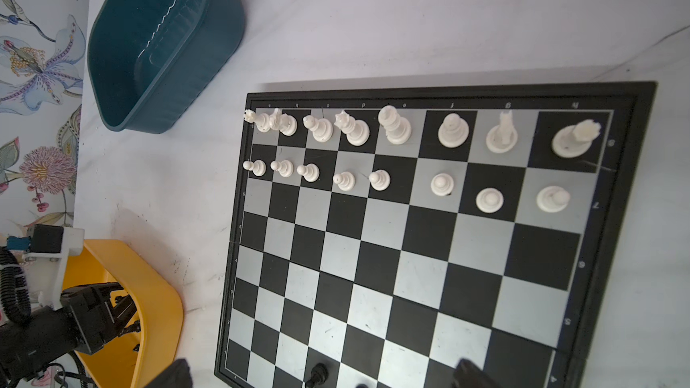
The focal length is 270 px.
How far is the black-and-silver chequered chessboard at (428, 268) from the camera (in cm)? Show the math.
True size ≈ 31.7 cm
Edge pixels: (229, 247), (603, 288)
Size in pixels = sqrt((603 - 229)^2 + (288 - 247)^2) = 376 px
Depth = focal length * true size / size in pixels = 270 * 31.7 / 376 = 22.8 cm
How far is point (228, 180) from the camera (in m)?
0.347
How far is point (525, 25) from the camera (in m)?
0.198
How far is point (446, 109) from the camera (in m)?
0.205
